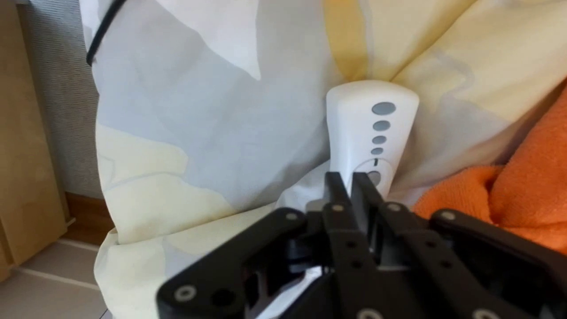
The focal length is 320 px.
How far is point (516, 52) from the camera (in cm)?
19.7
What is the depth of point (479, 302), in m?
0.072
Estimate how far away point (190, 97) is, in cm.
25.0
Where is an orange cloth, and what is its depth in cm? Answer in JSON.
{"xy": [512, 195], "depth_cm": 20.0}
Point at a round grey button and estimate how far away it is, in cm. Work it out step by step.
Location: (384, 107)
Edge pixels: (372, 108), (395, 108)
Size in the image = 395 − 372 = 23 px
True size ≈ 1.5 cm
Distance = focal length × true size / size in the image = 320 × 1.5 / 23 = 20.9 cm
